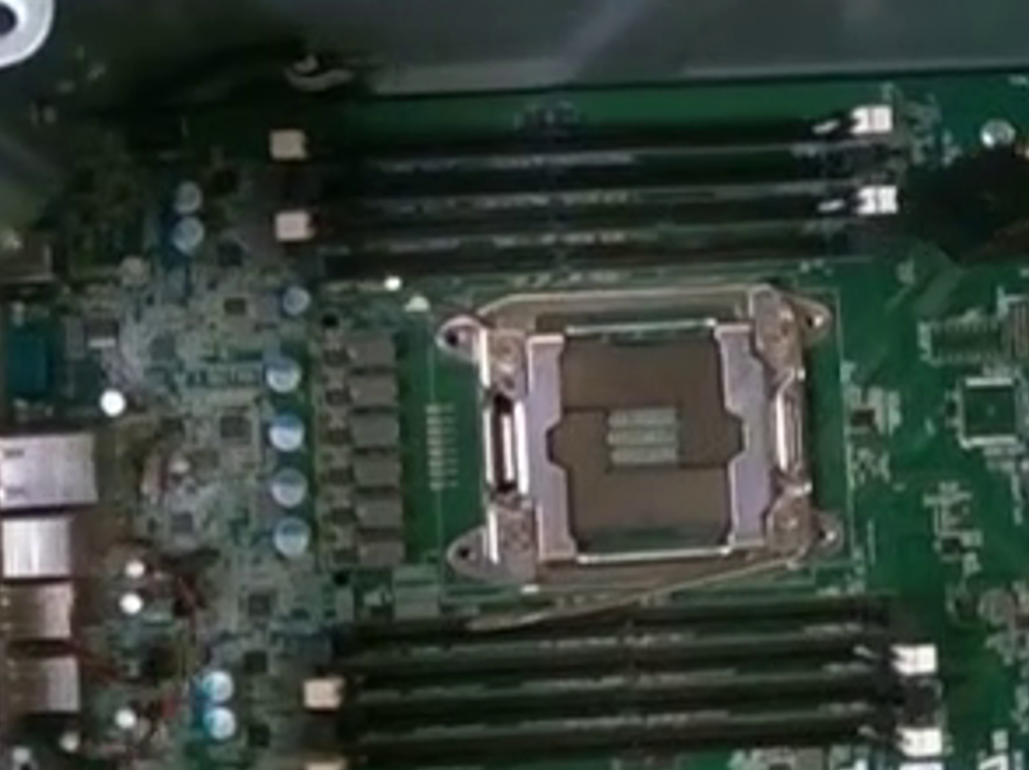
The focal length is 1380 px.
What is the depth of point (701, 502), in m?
0.356
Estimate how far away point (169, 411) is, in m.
0.360
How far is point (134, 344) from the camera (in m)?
0.361
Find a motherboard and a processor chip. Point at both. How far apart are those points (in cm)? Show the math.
Motherboard: pixel (551, 453), depth ~ 35.7 cm
Processor chip: pixel (645, 411), depth ~ 35.9 cm
Difference in the image plane ~ 2.7 cm
Depth difference = 35.9 - 35.7 = 0.2 cm
Straight-line distance = sqrt(difference in the image plane**2 + depth difference**2) = sqrt(2.7**2 + 0.2**2) = 2.7 cm
